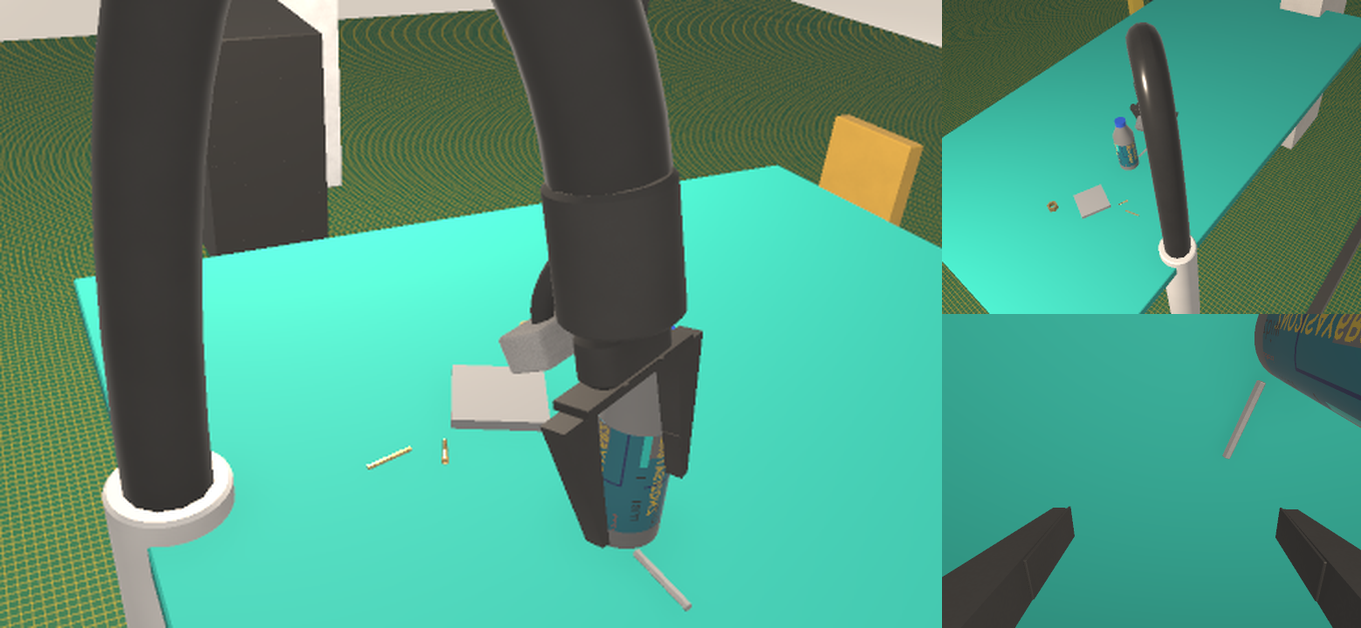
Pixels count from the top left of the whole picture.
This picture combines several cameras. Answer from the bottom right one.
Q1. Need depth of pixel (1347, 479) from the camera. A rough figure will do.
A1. 20 centimetres.

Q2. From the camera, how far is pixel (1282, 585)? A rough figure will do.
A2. 27 centimetres.

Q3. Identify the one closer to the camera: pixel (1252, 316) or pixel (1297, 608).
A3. Pixel (1252, 316).

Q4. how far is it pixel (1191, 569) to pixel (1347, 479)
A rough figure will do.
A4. 16 centimetres.

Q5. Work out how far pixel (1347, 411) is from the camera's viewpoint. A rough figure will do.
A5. 8 centimetres.

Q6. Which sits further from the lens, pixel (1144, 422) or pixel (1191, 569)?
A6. Pixel (1191, 569).

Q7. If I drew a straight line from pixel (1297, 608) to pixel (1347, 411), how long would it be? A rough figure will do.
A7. 29 centimetres.

